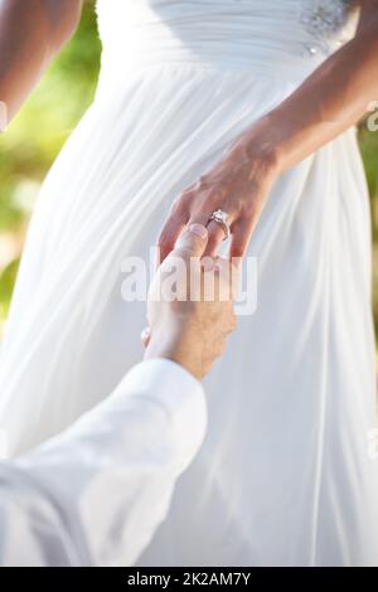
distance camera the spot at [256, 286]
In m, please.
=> 1.86 m
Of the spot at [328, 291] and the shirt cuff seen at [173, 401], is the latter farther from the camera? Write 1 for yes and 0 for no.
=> 0
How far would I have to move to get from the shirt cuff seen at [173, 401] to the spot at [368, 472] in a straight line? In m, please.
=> 0.62 m
